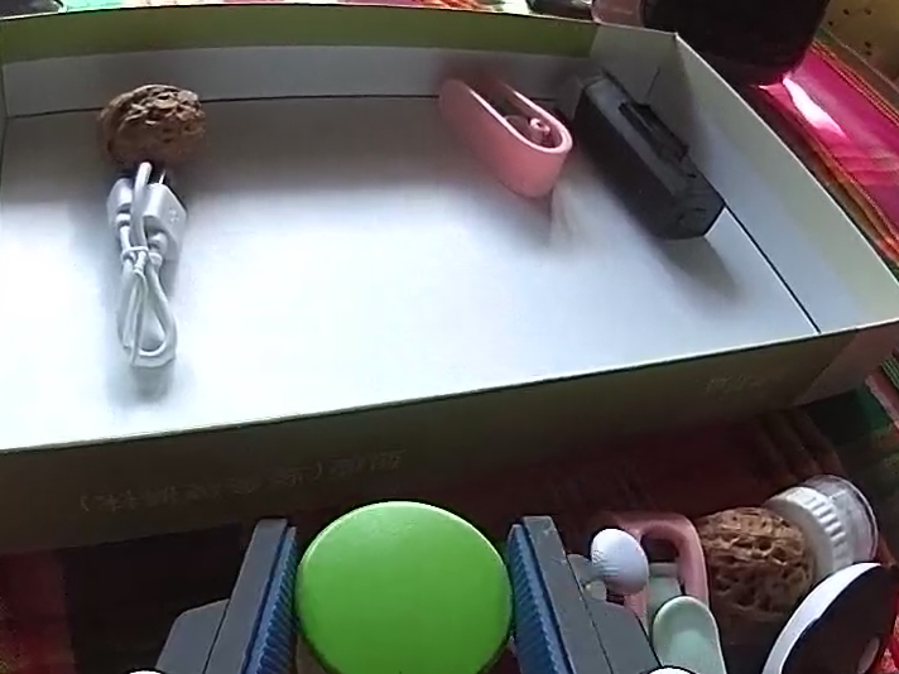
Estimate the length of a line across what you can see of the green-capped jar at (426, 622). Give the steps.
Physical size ≈ 2.9 cm
Edge pixels: (298, 622), (512, 622)
Size in the image = 512 − 298 = 214 px
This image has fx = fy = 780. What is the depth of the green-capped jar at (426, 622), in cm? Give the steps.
Distance from the camera = focal length × physical size / size in the image = 780 × 2.9 / 214 = 10.6 cm
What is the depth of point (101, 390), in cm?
15.8
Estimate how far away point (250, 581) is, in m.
0.101
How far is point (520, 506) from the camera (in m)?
0.164
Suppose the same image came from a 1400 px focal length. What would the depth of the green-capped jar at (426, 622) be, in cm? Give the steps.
Distance from the camera = focal length × physical size / size in the image = 1400 × 2.9 / 214 = 19.0 cm
